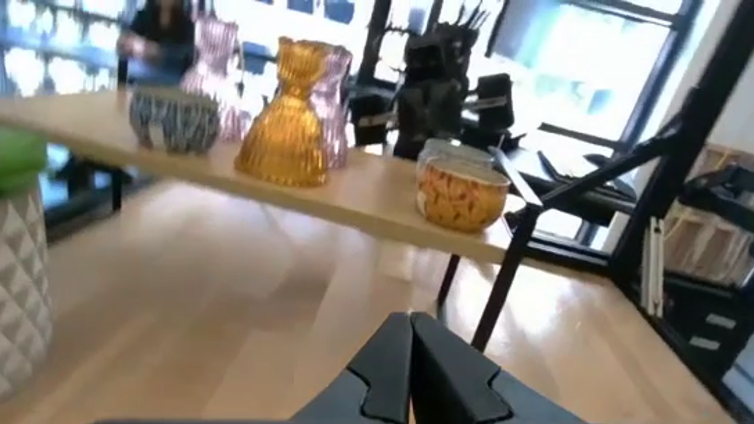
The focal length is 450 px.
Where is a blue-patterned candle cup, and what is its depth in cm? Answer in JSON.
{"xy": [173, 117], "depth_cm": 30.1}
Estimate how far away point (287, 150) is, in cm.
30.7
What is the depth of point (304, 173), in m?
0.31
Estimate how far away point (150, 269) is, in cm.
43.6
